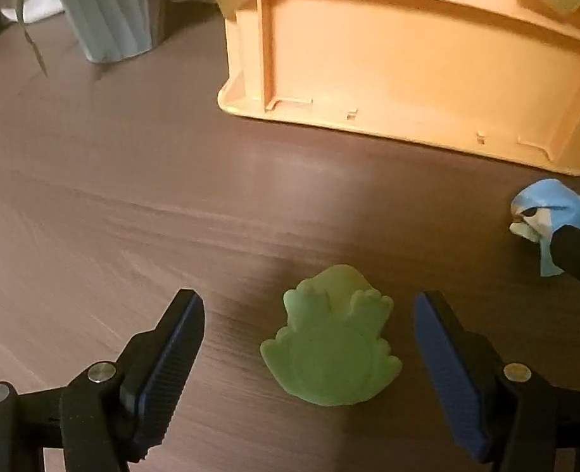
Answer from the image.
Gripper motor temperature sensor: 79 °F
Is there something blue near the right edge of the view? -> Yes, there is a blue and whitish item near the right edge.
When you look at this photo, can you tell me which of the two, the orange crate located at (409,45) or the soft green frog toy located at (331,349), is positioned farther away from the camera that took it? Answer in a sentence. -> Of the orange crate located at (409,45) and the soft green frog toy located at (331,349), the one farther from the camera is the orange crate.
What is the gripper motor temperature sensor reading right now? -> It reads 79 °F.
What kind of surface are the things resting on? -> They are resting on a dark brown surface that looks like wood.
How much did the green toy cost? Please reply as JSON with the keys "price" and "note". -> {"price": null, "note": "The photo can't show what the toy cost."}
